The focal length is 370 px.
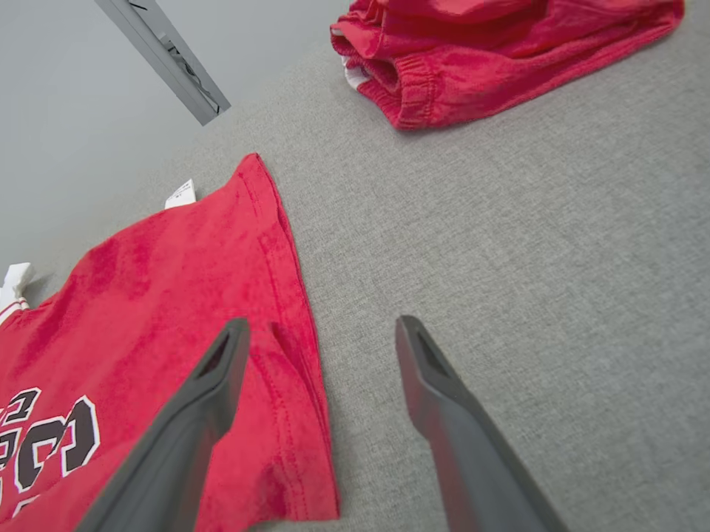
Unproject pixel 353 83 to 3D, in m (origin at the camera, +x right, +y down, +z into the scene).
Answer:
(-0.002, -0.130, 0.272)

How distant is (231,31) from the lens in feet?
1.979

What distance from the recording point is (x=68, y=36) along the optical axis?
0.526 metres

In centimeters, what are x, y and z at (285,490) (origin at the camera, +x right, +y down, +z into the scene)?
(-2.6, 8.5, 12.9)

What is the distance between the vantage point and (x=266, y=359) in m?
0.158

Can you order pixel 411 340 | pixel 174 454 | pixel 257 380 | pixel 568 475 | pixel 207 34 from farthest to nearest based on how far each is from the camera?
pixel 207 34 → pixel 257 380 → pixel 568 475 → pixel 411 340 → pixel 174 454

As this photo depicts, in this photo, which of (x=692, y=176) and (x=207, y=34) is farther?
(x=207, y=34)

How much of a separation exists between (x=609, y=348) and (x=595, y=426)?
29 millimetres

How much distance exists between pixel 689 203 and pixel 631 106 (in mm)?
59

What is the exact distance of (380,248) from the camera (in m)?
0.187

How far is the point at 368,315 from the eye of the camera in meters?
0.169

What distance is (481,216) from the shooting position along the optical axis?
0.178 m

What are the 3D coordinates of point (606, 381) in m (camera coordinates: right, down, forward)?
(0.086, 0.040, 0.129)

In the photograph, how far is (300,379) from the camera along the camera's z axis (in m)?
0.153

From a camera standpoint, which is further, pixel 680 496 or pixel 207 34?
pixel 207 34

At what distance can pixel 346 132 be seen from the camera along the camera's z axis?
251 mm

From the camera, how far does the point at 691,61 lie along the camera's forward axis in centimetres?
18.8

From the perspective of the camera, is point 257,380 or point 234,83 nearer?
point 257,380

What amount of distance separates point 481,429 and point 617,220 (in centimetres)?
13.1

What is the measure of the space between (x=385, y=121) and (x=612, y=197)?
5.25 inches

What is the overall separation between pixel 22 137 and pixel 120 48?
0.242m

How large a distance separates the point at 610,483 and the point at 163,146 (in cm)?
77.3

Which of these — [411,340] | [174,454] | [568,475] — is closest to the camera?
[174,454]
